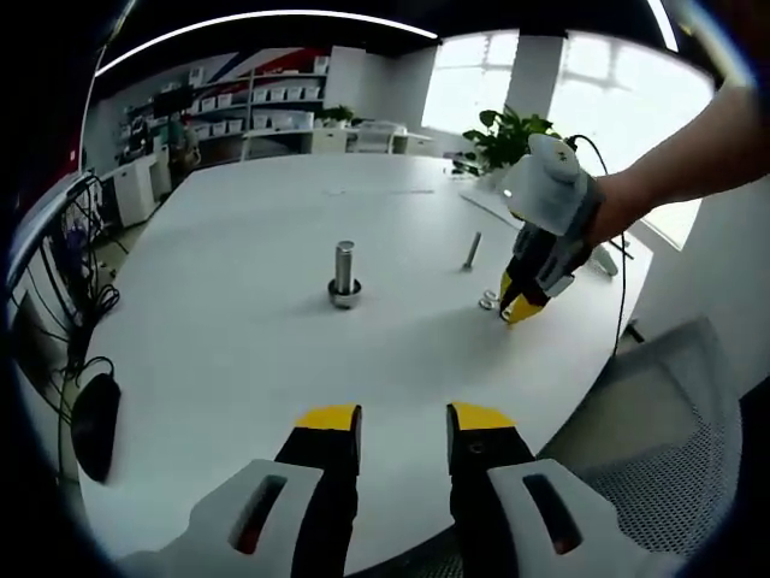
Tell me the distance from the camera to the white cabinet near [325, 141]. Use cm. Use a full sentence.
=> In this image, the depth of the white cabinet near [325, 141] is roughly 242.5 cm.
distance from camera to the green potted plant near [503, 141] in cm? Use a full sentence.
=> The picture puts the green potted plant near [503, 141] at a depth of 79.6 cm.
